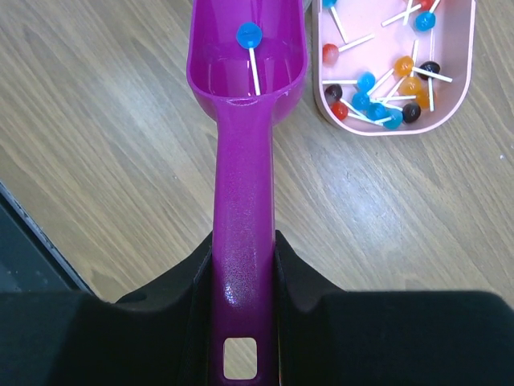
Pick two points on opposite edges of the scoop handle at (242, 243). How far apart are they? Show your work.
Physical size: about 2.2 cm
Opposite edges: (213, 243), (274, 243)
Size in the image = 274 - 213 = 61 px
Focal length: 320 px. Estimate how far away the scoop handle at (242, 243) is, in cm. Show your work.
Distance from the camera = focal length * physical size / size in the image = 320 * 2.2 / 61 = 11.5 cm
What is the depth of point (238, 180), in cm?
11.7
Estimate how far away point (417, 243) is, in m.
0.279
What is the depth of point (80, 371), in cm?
3.7
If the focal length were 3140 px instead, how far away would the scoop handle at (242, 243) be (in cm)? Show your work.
Distance from the camera = focal length * physical size / size in the image = 3140 * 2.2 / 61 = 113.2 cm
